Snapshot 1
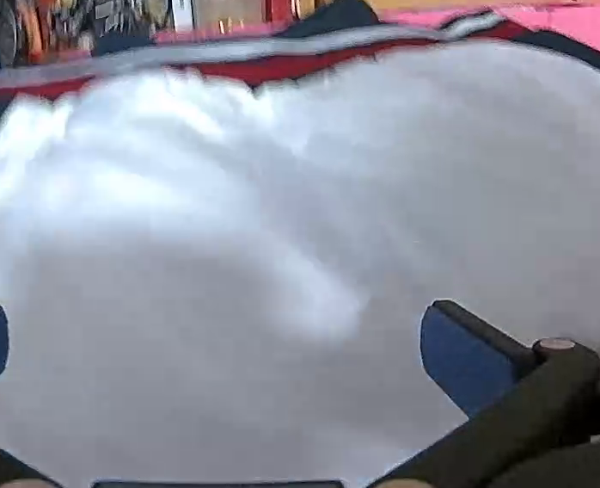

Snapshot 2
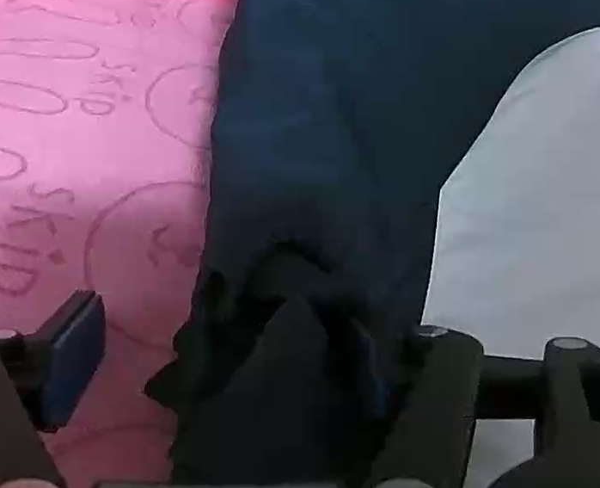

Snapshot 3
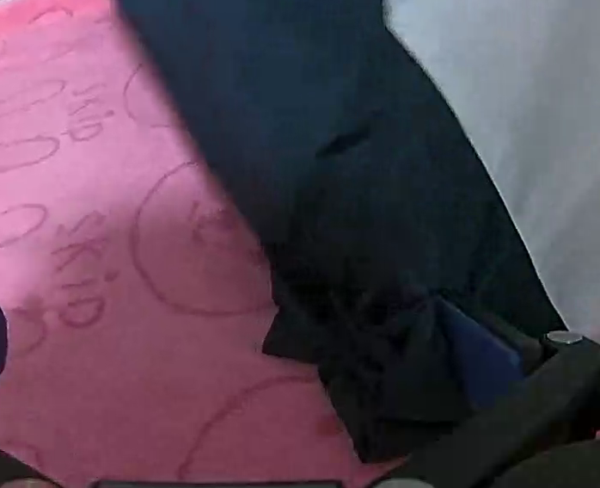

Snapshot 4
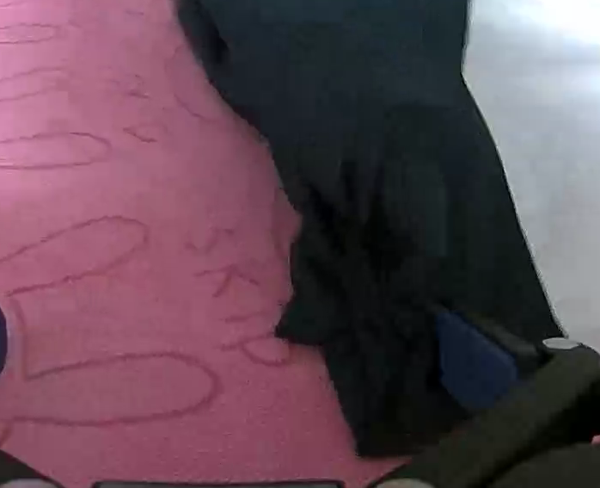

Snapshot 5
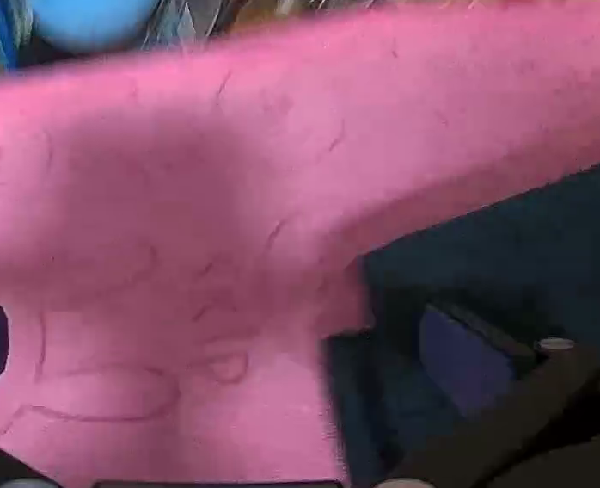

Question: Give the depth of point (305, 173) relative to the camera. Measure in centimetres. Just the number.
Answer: 25.8

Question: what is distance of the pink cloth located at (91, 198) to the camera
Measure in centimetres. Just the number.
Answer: 24.6

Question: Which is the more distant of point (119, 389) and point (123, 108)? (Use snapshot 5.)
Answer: point (123, 108)

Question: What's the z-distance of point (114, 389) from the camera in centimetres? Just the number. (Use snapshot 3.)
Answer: 16.2

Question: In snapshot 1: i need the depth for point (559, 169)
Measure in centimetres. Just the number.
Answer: 26.7

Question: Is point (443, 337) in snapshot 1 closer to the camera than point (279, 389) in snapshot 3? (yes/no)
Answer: yes

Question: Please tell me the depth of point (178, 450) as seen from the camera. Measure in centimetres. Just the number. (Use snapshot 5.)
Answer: 18.3

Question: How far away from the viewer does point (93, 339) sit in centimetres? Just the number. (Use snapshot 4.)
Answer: 16.2

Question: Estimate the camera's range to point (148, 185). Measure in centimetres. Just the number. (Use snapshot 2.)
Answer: 21.6

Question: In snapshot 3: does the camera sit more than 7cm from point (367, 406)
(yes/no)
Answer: yes

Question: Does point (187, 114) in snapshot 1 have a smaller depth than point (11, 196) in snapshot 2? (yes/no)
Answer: no

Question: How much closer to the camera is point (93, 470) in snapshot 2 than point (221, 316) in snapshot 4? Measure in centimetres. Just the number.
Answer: 4.1

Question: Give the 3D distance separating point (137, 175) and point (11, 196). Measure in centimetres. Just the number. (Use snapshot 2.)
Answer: 4.5

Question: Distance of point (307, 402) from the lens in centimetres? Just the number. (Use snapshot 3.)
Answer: 15.3

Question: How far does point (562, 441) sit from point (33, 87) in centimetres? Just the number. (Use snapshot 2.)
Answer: 23.9

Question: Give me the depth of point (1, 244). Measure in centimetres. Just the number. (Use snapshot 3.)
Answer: 20.7

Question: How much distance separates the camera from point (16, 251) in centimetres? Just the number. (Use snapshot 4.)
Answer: 17.8

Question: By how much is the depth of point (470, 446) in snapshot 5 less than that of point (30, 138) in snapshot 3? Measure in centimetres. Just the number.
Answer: 18.2

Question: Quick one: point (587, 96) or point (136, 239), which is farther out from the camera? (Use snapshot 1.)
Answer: point (587, 96)

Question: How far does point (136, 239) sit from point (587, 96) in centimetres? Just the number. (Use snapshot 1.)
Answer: 22.6

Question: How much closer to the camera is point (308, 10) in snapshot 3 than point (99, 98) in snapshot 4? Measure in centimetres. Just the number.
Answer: 7.0

